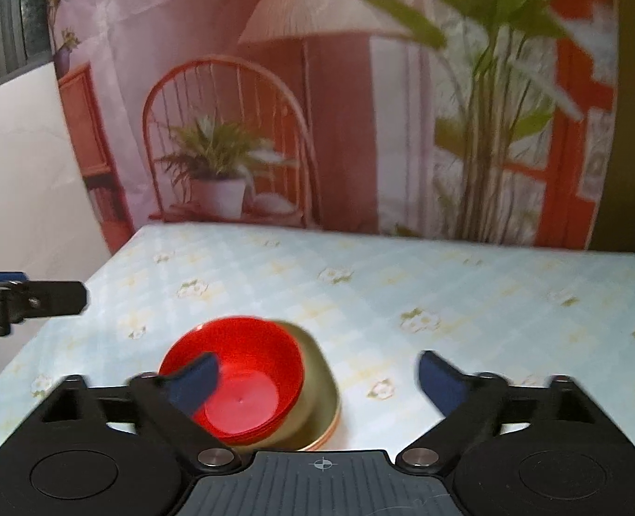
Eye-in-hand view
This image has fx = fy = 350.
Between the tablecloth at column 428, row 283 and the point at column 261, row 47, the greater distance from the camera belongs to the point at column 261, row 47.
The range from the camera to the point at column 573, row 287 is 391 millimetres.
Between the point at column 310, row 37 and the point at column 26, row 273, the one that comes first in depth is the point at column 310, row 37.
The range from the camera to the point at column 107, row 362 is 369 millimetres.
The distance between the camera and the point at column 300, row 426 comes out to 245 millimetres.
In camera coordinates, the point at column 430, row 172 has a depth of 547 millimetres.
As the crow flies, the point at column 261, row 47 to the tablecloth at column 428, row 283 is 469 millimetres.
